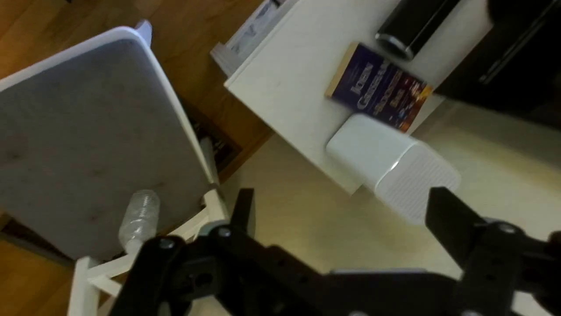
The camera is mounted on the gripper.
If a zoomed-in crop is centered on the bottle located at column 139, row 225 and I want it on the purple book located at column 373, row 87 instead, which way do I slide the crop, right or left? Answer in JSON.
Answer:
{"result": "right"}
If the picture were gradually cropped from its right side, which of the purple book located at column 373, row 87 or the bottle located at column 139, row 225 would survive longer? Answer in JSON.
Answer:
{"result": "the bottle"}
